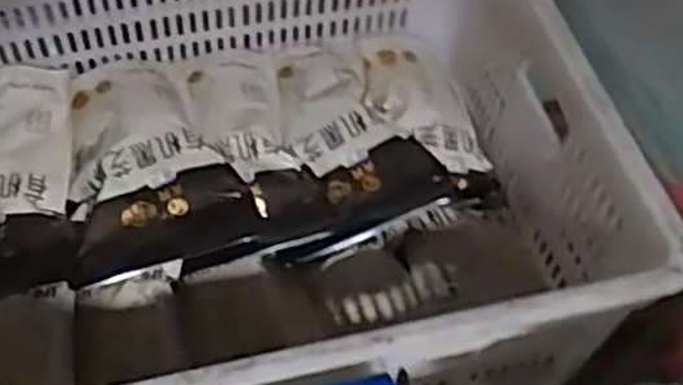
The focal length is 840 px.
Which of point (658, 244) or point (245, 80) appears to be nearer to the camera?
point (658, 244)

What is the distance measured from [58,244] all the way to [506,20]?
0.449 m

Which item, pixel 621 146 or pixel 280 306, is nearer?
pixel 621 146

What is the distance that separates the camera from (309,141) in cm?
81.6

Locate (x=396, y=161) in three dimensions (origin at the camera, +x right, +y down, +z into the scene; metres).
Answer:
(0.052, -0.030, 0.806)

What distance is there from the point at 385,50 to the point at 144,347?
16.45 inches

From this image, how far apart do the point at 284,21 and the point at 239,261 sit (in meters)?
0.269

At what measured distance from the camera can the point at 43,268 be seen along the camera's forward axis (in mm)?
708

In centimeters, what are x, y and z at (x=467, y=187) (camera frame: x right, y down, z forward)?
(12.4, -0.6, 85.1)

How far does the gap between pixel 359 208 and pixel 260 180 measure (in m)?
0.096

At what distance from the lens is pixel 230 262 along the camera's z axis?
29.53 inches

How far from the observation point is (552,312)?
0.588 metres

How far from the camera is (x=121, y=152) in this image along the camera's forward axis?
0.756 meters

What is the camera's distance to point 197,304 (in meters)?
0.737

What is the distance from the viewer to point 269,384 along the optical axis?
544mm

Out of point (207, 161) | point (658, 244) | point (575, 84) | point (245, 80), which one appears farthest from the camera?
point (245, 80)

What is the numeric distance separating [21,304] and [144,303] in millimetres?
101

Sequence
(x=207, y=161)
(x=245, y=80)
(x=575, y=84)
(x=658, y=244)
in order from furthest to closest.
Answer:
1. (x=245, y=80)
2. (x=207, y=161)
3. (x=575, y=84)
4. (x=658, y=244)

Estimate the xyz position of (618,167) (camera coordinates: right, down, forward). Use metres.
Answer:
(0.212, -0.020, 0.666)

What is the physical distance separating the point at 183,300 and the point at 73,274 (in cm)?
9.8

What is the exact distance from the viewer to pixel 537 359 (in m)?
0.704

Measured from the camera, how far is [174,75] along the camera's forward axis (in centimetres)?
85.4

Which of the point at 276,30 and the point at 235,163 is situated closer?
the point at 235,163
